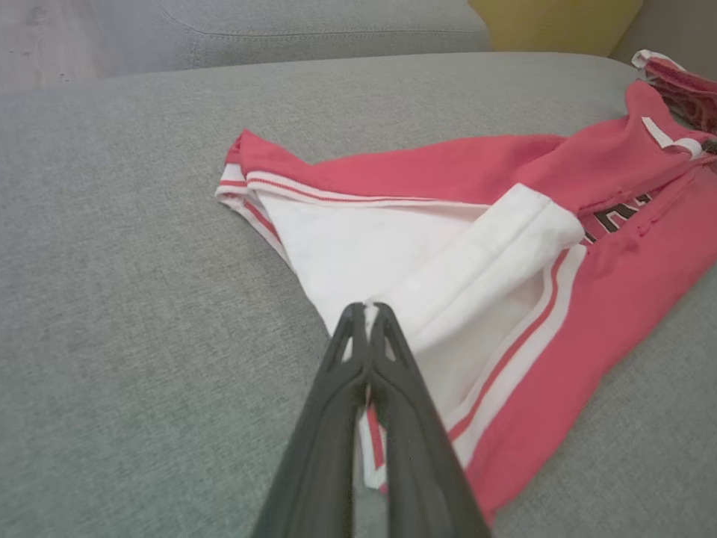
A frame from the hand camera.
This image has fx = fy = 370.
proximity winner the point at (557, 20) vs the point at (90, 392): The point at (90, 392)
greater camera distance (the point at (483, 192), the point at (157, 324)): The point at (483, 192)
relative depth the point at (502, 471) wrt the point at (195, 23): -29.5 cm
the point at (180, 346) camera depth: 14.1 cm
